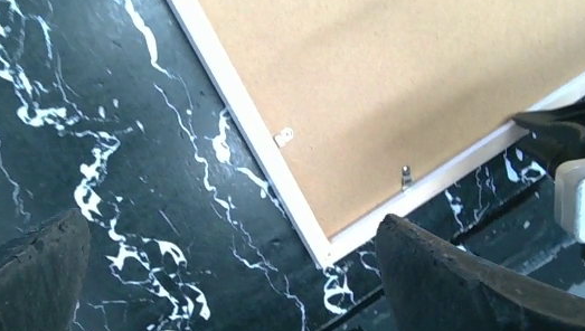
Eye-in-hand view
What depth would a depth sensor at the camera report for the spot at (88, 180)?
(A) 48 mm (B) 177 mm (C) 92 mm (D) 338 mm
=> (D) 338 mm
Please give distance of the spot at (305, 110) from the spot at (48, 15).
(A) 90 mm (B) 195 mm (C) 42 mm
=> (B) 195 mm
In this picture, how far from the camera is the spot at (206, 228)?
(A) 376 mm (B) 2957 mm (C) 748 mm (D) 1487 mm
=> (A) 376 mm
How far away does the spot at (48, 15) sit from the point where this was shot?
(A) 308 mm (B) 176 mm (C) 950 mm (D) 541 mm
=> (A) 308 mm
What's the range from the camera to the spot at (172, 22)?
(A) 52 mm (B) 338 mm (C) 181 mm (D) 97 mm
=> (B) 338 mm
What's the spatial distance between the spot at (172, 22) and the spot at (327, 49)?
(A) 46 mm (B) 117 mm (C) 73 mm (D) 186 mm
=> (B) 117 mm
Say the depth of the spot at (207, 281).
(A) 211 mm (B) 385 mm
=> (B) 385 mm
